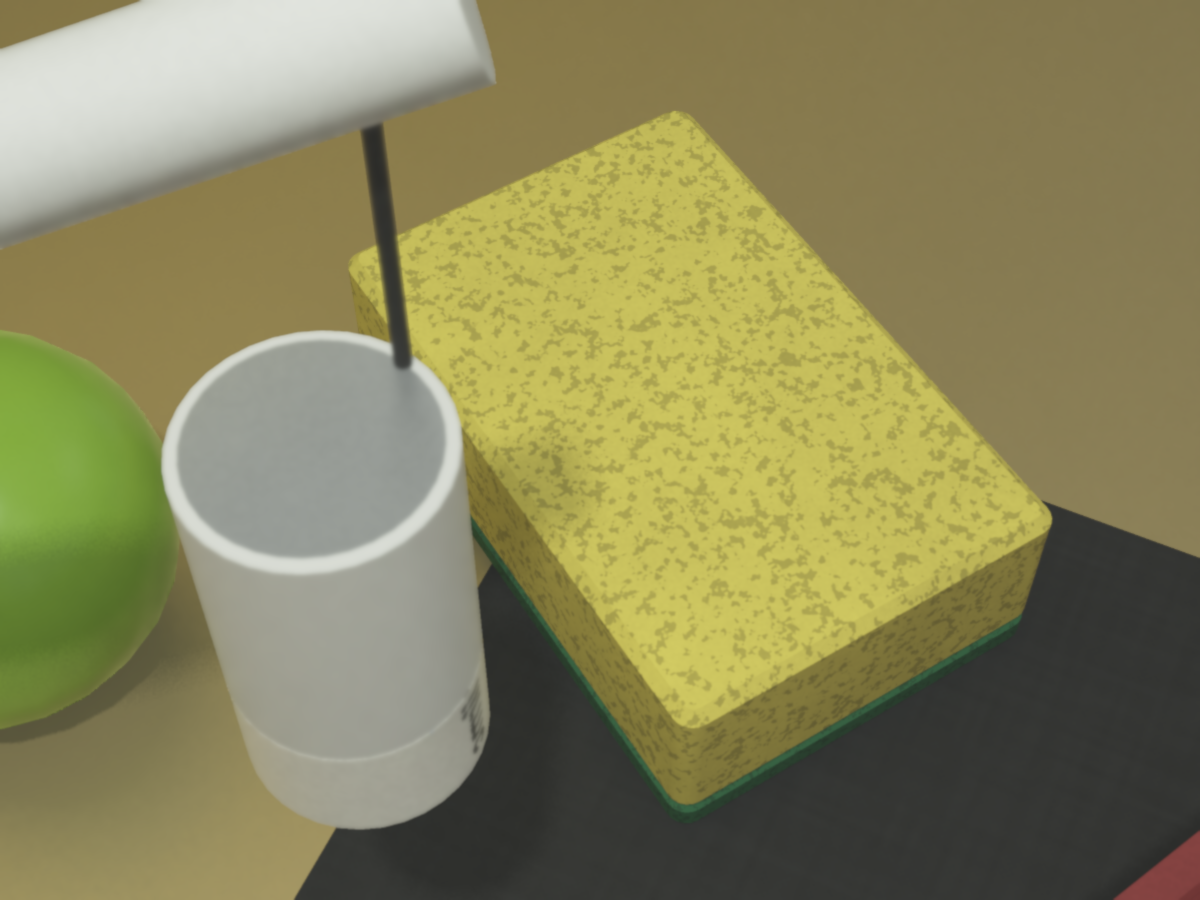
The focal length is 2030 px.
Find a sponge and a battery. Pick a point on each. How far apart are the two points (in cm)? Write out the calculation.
Sponge: pixel (705, 460), depth ~ 33.2 cm
Battery: pixel (335, 572), depth ~ 16.9 cm
Offset across the image ~ 4.0 cm
Depth offset = 33.2 - 16.9 = 16.3 cm
Distance = sqrt(offset across the image**2 + depth offset**2) = sqrt(4.0**2 + 16.3**2) = 16.8 cm
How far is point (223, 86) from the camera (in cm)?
14.3
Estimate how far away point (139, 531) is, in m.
0.318
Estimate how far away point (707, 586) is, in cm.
31.7
